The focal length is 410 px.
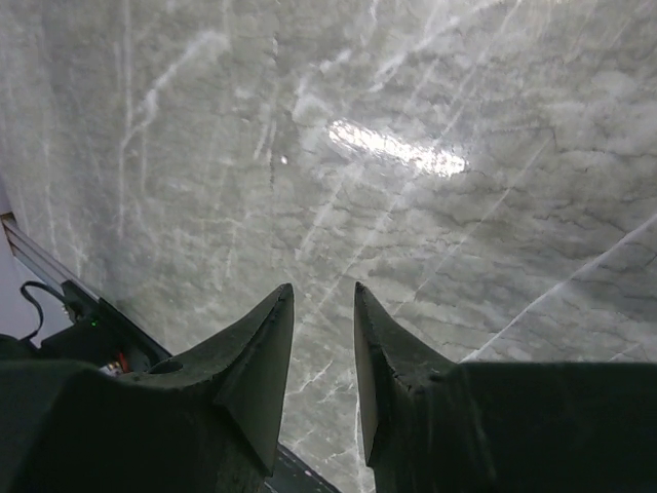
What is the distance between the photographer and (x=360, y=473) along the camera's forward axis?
29.2cm

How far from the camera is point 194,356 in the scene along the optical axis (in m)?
0.08

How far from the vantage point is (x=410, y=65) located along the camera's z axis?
161 mm

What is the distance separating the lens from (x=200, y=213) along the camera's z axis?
28.8 cm

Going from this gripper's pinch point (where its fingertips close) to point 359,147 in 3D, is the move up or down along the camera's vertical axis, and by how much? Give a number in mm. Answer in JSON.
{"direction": "up", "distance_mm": 64}

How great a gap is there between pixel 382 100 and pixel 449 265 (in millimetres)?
79

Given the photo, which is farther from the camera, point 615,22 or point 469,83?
point 469,83

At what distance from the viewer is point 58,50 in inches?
12.70

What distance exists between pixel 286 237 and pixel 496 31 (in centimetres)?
15.1

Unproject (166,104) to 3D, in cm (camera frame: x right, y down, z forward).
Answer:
(-11.2, -9.2, 26.4)

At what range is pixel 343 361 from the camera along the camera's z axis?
25.5cm

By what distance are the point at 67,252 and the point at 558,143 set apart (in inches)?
21.51

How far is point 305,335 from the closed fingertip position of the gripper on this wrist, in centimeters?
12.7

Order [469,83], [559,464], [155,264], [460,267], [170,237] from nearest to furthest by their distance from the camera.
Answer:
[559,464]
[469,83]
[460,267]
[170,237]
[155,264]

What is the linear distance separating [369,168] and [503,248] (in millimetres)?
70

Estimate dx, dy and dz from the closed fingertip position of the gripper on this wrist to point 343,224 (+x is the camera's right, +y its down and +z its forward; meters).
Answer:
(0.009, -0.029, 0.063)

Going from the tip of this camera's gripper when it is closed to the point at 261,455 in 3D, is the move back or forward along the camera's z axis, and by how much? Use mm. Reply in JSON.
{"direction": "back", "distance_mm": 62}

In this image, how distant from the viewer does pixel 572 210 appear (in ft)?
0.48

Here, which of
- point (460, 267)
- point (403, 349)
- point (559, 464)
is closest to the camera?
point (559, 464)

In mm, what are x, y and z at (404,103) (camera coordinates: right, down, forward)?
(29, -59, 168)

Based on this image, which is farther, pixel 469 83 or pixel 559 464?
pixel 469 83

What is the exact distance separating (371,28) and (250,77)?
76 millimetres

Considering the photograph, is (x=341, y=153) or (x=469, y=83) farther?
(x=341, y=153)

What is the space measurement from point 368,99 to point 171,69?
14.2 cm

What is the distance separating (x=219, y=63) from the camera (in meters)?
0.22

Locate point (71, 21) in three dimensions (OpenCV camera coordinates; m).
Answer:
(-0.196, -0.165, 0.295)

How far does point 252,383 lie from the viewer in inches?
3.12
